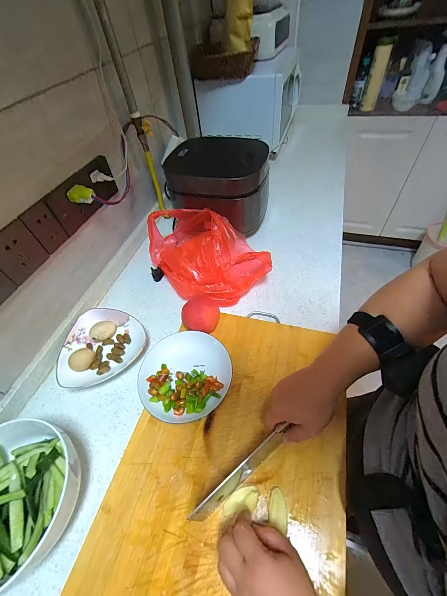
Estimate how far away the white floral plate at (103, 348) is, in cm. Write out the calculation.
Edge pixels: (61, 348), (143, 348)
Real span ≈ 18.3 cm
Span in pixels = 143 − 61 = 82 px
Focal length ≈ 250 px
Distance from the camera = focal length × real span ÷ span in pixels = 250 × 18.3 ÷ 82 = 55.8 cm
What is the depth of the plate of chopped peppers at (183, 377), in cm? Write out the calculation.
Edge pixels: (138, 377), (232, 377)
Real span ≈ 18.0 cm
Span in pixels = 232 − 138 = 94 px
Distance from the camera = focal length × real span ÷ span in pixels = 250 × 18.0 ÷ 94 = 47.9 cm
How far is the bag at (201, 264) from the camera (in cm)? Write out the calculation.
Edge pixels: (150, 257), (271, 257)
Real span ≈ 31.1 cm
Span in pixels = 271 − 150 = 121 px
Distance from the camera = focal length × real span ÷ span in pixels = 250 × 31.1 ÷ 121 = 64.3 cm
